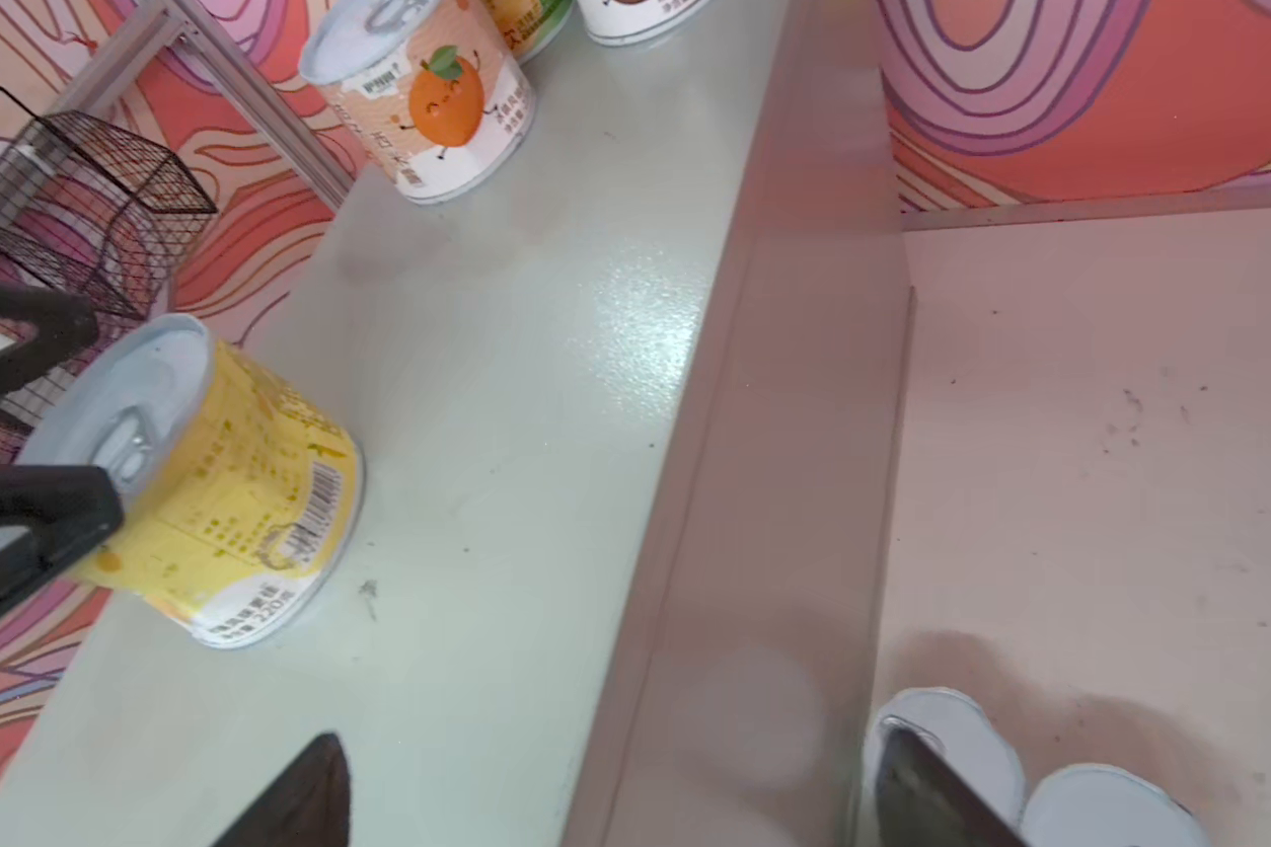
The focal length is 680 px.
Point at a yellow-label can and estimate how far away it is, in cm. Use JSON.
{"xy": [236, 490], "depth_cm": 18.5}
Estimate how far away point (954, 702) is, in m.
0.37
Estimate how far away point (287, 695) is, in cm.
19.2
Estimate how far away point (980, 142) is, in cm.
56.5
